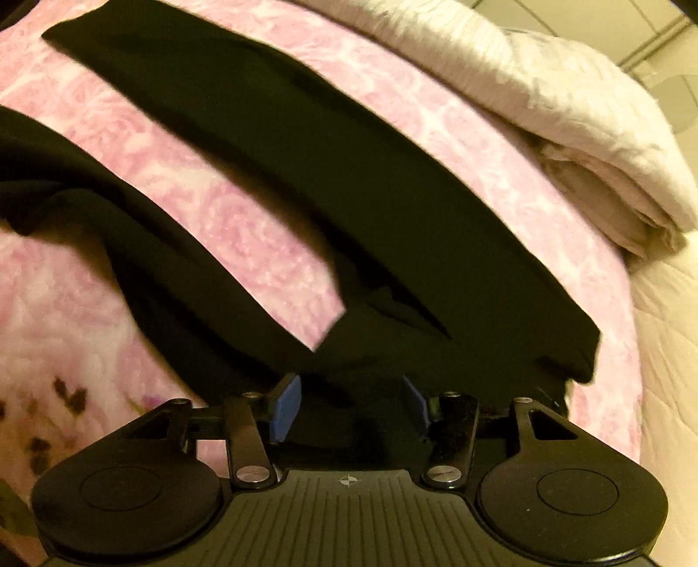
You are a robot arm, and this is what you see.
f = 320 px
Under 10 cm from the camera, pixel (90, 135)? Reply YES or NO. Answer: NO
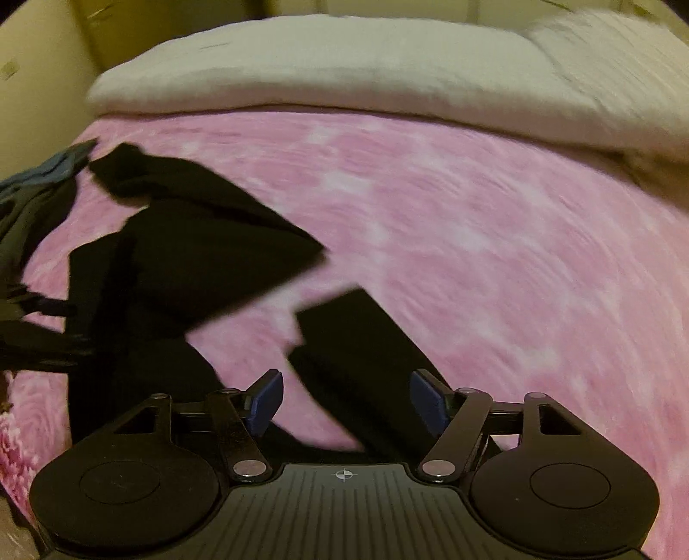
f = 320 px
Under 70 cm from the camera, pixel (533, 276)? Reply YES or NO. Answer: YES
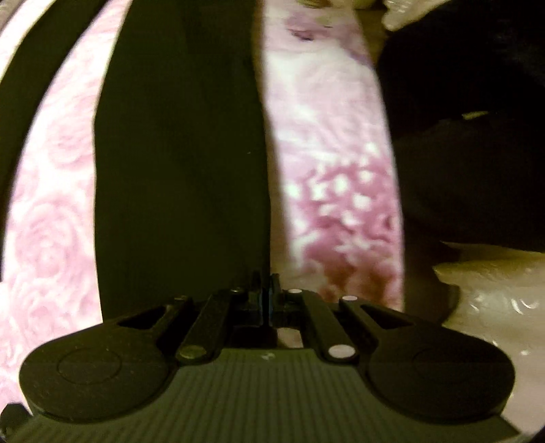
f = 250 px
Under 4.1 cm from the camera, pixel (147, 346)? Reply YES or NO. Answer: NO
